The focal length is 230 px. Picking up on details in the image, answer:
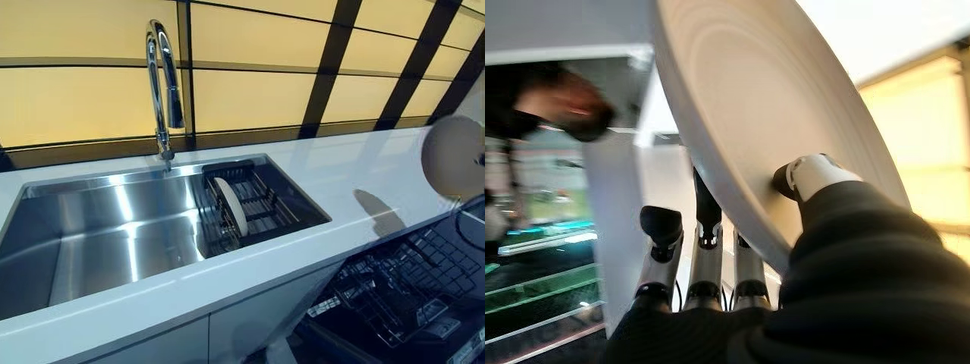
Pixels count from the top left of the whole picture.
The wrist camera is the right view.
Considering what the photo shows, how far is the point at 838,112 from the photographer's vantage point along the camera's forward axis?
0.622 feet

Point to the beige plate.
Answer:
(788, 114)

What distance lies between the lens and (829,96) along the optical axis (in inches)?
7.46

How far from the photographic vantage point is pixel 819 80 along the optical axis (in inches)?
7.41

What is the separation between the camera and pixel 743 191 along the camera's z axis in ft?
0.24

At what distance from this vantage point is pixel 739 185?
73 mm
